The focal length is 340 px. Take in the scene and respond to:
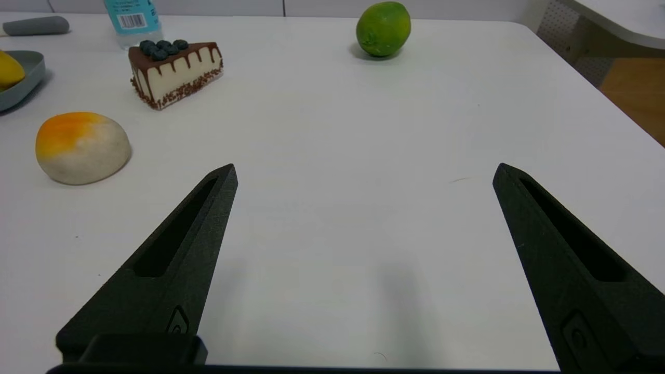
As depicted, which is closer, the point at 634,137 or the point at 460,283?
the point at 460,283

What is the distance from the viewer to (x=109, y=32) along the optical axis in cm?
51.4

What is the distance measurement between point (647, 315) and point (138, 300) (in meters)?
0.099

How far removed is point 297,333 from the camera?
18.6 cm

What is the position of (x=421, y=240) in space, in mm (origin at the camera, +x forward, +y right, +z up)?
(232, 59, -35)

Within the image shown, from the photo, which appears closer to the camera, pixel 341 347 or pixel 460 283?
pixel 341 347

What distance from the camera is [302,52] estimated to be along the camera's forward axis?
464mm

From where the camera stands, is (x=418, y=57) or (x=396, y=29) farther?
(x=418, y=57)

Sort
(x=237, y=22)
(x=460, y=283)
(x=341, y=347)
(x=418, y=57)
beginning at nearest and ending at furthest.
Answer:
(x=341, y=347) → (x=460, y=283) → (x=418, y=57) → (x=237, y=22)

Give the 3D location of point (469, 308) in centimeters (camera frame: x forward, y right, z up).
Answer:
(19.6, 7.8, -7.0)

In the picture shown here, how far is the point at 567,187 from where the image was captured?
0.891ft

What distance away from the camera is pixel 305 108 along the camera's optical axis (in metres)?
0.356

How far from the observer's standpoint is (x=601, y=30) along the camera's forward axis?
28.63 inches

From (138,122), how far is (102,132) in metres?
0.075

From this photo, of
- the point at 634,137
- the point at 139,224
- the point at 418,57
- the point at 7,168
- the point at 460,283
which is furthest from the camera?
the point at 418,57

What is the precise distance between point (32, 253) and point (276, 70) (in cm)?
30.4

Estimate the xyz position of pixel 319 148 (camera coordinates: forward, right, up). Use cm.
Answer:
(30.6, -1.4, 3.7)

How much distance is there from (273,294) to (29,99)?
0.379 m

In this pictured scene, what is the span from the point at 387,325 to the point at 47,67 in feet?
1.691

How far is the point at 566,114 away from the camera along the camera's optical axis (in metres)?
0.352

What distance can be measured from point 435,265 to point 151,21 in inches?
18.78

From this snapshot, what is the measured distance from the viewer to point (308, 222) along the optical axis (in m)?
0.243

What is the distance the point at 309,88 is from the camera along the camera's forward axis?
0.389 meters
